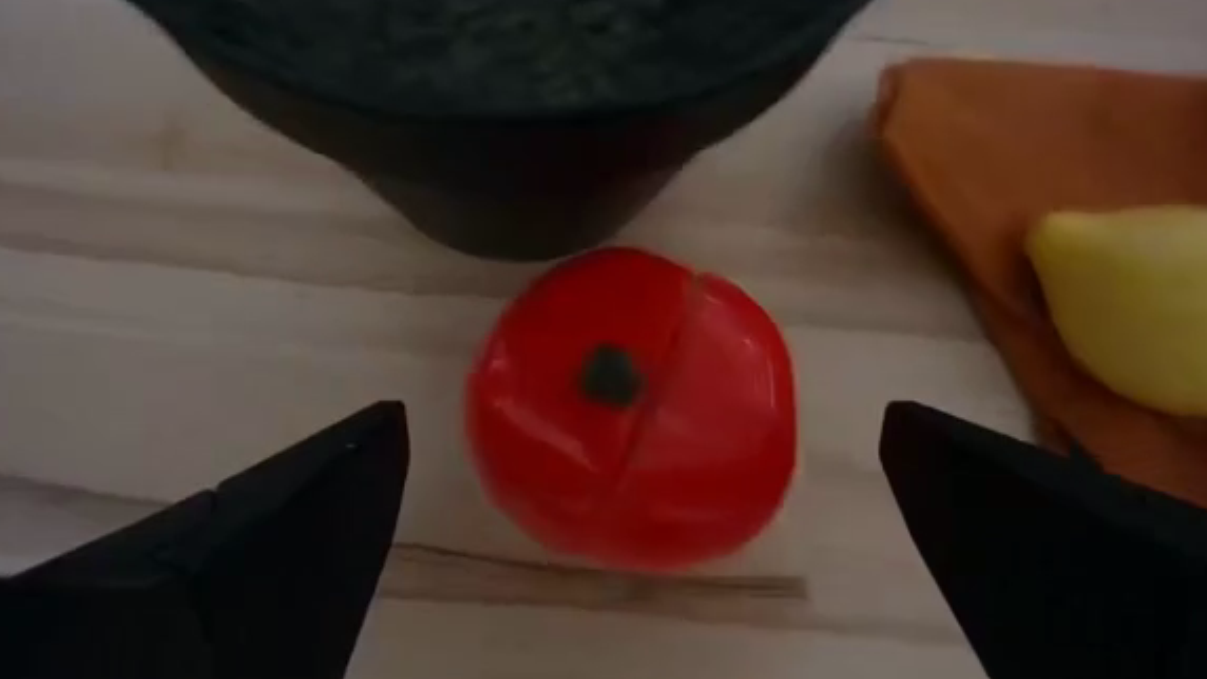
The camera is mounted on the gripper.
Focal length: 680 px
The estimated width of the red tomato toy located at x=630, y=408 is 56 millimetres.
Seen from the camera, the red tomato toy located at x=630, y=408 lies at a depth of 107 millimetres.
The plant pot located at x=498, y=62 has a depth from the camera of 88 millimetres.
